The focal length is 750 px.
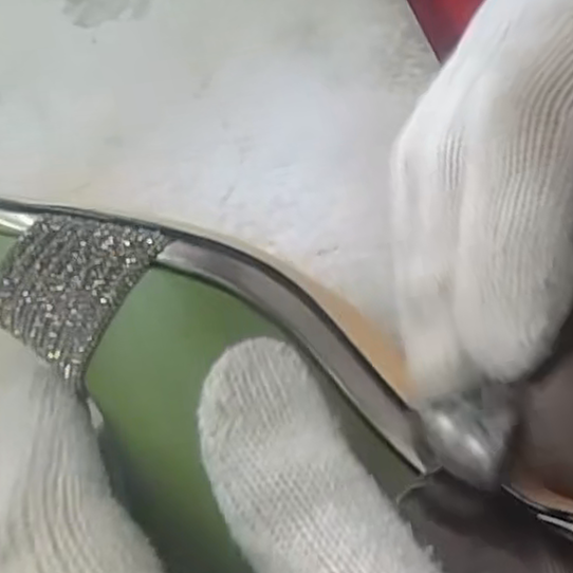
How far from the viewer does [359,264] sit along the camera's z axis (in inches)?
10.24

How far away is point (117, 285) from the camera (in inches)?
7.17

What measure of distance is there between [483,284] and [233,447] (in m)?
0.06

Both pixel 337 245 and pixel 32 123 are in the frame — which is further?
pixel 32 123

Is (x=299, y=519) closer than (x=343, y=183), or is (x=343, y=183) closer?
(x=299, y=519)

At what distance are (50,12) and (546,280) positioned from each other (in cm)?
26.2

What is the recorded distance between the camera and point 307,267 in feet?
0.86

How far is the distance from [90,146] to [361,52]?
113mm

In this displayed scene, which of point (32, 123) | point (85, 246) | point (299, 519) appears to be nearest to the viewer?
point (299, 519)

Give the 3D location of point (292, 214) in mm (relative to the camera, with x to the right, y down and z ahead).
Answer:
(3, -27, 270)

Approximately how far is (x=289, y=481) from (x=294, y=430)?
10mm

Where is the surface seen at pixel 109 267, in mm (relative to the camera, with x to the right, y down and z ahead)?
(-41, -5, 183)

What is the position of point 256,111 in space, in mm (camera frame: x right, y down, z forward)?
(-11, -69, 286)

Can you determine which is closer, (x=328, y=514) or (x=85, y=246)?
(x=328, y=514)

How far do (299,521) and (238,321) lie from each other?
52mm

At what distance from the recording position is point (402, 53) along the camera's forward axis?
296 millimetres

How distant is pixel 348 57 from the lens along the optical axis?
0.29 meters

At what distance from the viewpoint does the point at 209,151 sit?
28.3 cm

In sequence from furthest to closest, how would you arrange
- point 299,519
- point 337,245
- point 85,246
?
1. point 337,245
2. point 85,246
3. point 299,519

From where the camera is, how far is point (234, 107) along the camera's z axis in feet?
0.94

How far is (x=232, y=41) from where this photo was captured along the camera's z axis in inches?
11.80

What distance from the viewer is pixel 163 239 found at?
0.18 m

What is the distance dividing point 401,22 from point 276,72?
5.9cm
